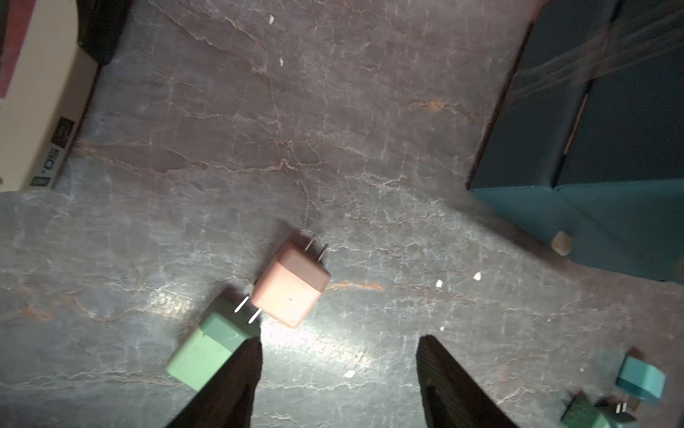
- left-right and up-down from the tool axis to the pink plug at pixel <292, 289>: 3.3 centimetres to the left / 3.5 centimetres down
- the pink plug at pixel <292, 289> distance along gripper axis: 6.8 centimetres
